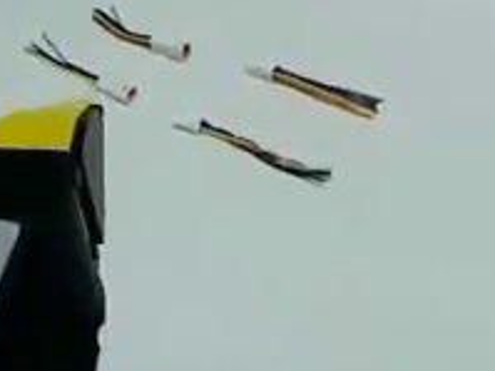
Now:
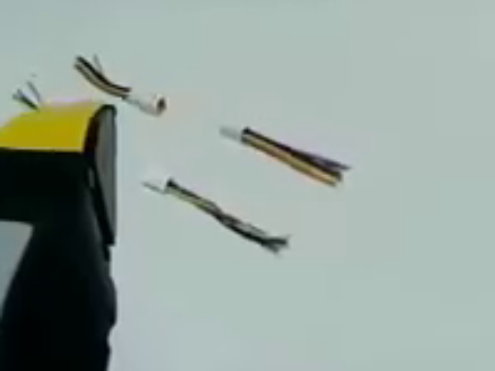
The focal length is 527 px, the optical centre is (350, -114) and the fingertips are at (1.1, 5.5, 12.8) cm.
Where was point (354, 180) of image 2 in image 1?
[385, 115]
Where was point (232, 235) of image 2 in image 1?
[270, 169]
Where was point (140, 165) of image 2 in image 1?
[169, 109]
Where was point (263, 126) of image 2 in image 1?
[292, 65]
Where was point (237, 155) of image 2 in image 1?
[268, 94]
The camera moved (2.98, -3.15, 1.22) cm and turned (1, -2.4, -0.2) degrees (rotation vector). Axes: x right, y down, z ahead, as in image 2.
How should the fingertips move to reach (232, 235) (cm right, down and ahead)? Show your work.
Same point in image 1: (270, 169)
Lens distortion: too large to triangulate
Depth: about 22.1 cm
Right of the camera: about -6.0 cm
Down from the camera: about 17.8 cm
Offset = (right, down, depth) - fingertips = (-6.0, 17.8, 22.1) - (1.1, 5.5, 12.8) = (-7.1, 12.3, 9.3) cm
If I closed now, would that point be between the fingertips? no
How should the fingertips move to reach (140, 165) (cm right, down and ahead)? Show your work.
Same point in image 1: (169, 109)
Lens distortion: too large to triangulate
Depth: about 26.0 cm
Right of the camera: about -12.3 cm
Down from the camera: about 16.4 cm
Offset = (right, down, depth) - fingertips = (-12.3, 16.4, 26.0) - (1.1, 5.5, 12.8) = (-13.4, 10.9, 13.2) cm
If I closed now, would that point be between the fingertips? no
